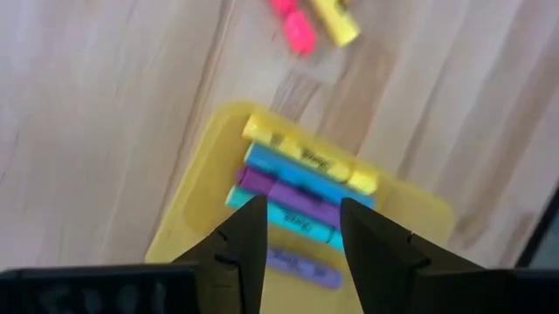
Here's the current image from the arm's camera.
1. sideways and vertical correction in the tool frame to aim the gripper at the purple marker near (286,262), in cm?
The sideways and vertical offset from the gripper's axis to the purple marker near (286,262) is 1 cm to the left and 11 cm down.
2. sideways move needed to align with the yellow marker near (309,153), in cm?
Roughly 1 cm to the right for the yellow marker near (309,153).
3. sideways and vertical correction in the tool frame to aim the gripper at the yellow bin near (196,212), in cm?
To center the yellow bin near (196,212) on the tool axis, the gripper moves 8 cm to the left and 6 cm down.
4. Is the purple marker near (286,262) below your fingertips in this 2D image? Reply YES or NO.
YES.
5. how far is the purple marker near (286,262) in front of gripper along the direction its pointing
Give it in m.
Around 0.10 m to go.
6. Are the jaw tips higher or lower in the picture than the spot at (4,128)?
The jaw tips are lower in the picture.
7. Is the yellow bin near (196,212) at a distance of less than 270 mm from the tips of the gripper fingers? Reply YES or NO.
YES.
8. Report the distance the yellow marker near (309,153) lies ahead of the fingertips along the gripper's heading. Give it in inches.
Around 5 in forward.
